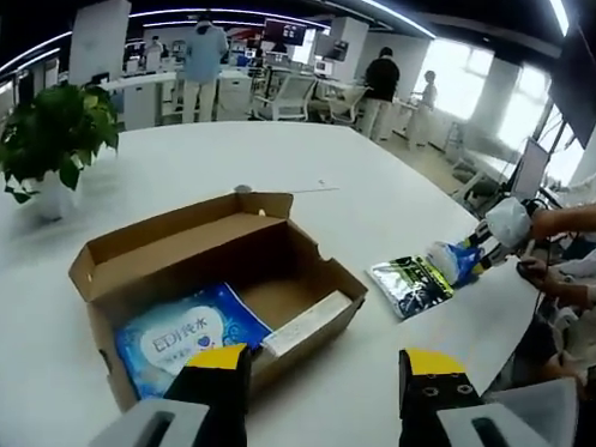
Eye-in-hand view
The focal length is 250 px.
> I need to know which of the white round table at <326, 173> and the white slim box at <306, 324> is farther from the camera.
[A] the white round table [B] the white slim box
[A]
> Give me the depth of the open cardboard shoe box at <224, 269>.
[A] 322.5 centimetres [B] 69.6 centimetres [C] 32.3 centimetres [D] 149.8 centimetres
[C]
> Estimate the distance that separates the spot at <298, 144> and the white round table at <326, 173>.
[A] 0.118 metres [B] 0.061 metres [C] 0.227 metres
[C]
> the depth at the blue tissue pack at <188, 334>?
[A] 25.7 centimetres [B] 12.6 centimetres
[A]
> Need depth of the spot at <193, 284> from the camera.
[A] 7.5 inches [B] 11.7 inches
[B]
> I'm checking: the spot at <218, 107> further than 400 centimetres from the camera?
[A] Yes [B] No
[B]
